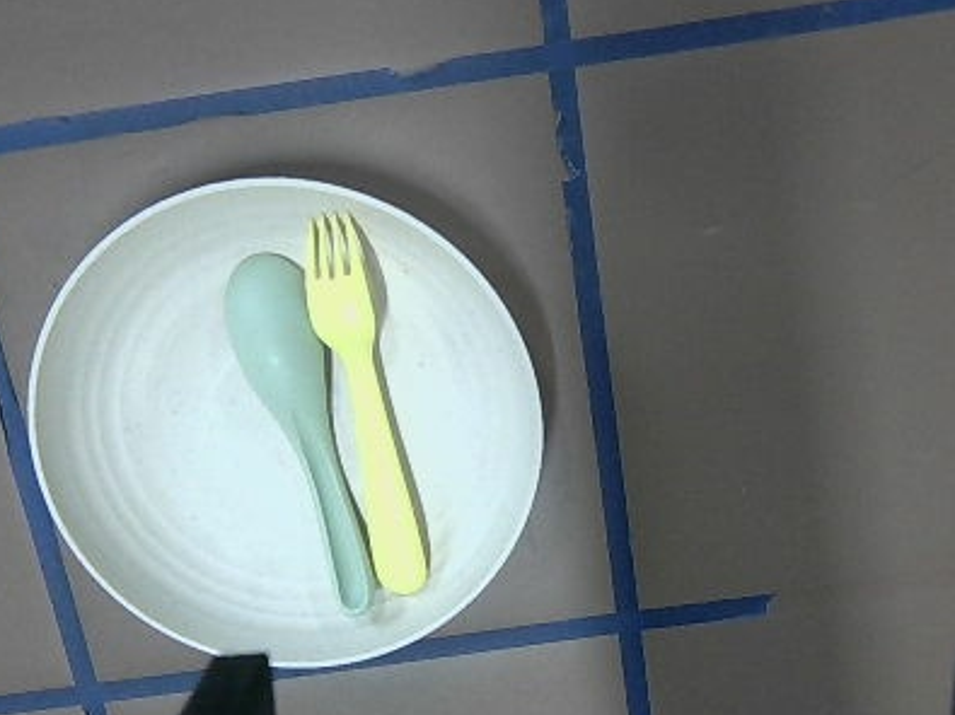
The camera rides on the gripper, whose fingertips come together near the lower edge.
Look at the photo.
### How far do the arm's fingertips sit from the plate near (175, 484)? No need to be exact.
approx. 35 cm

### Is the grey-green spoon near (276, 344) sitting left or right of the fingertips?
left

### Tell me how far the end effector's fingertips are from the fork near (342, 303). No need to be exact.
approx. 29 cm

### Advance the TCP 60 cm along its approach direction: would it remain short of the grey-green spoon? Yes or no?
no

